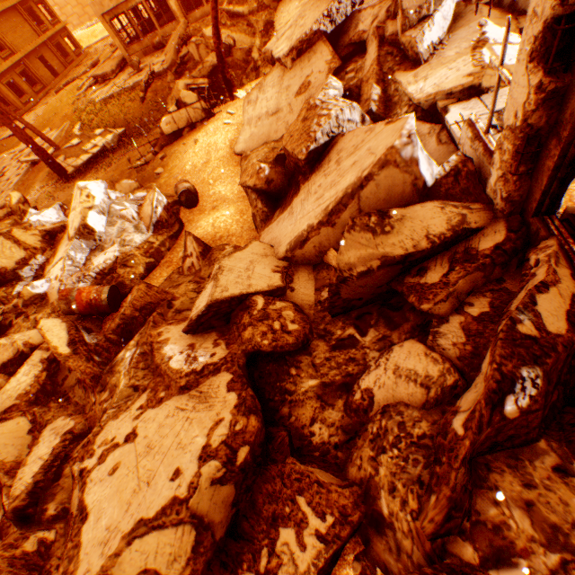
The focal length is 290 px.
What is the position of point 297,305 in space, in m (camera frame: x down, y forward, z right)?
(0.26, 4.05, 0.15)

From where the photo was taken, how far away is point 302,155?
4859 millimetres

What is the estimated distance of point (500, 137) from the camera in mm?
2688

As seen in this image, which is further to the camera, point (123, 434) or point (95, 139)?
point (95, 139)

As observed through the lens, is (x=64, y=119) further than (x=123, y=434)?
Yes

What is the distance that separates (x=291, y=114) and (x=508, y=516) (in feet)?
27.0

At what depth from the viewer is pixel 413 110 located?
524 cm

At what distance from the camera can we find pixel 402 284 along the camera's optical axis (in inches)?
128

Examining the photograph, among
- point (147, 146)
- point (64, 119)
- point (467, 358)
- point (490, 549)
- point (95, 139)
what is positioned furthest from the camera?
point (64, 119)

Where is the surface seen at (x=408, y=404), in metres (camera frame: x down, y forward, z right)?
(1.01, 2.48, 1.04)

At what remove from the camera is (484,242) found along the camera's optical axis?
2998 mm

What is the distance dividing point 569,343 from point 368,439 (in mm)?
1670

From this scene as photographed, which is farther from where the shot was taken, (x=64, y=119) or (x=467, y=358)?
(x=64, y=119)

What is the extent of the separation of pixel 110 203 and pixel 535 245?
8.25 m

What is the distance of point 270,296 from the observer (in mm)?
3969

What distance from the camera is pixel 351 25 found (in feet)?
24.4

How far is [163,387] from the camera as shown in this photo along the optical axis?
3.43 meters

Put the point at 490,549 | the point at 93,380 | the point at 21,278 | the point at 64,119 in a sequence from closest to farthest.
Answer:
the point at 490,549
the point at 93,380
the point at 21,278
the point at 64,119

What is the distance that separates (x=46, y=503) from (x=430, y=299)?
416 cm

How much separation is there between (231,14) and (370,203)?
16.5m

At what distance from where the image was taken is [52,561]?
250 cm

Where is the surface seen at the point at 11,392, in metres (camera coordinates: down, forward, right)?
(1.58, 4.33, -4.16)

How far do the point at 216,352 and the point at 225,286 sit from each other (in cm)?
96
